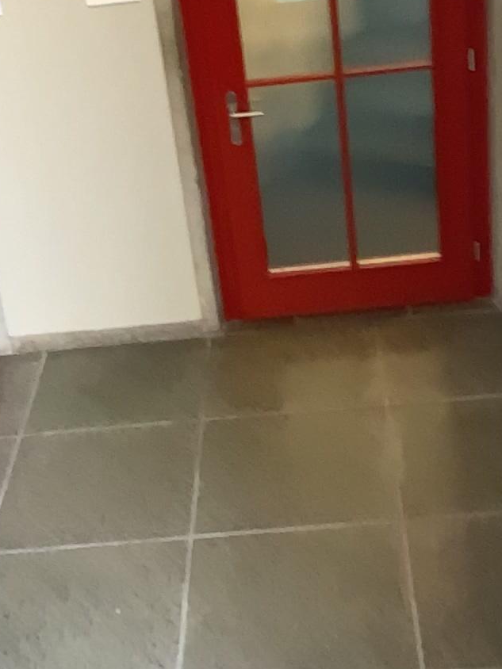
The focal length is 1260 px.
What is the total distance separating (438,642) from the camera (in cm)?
384

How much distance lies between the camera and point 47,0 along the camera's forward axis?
4.75 metres

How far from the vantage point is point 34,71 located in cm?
490

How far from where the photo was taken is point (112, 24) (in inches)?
188

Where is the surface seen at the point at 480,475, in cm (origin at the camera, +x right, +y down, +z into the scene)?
(81, 49, 448)

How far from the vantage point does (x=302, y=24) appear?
487 cm

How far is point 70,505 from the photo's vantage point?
4.61 meters

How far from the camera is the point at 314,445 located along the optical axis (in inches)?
188

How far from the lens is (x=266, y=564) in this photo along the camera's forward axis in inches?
167

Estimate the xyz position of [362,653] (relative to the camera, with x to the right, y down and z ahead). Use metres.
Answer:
(0.33, 0.96, 3.86)

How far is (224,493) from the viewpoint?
4.59 meters
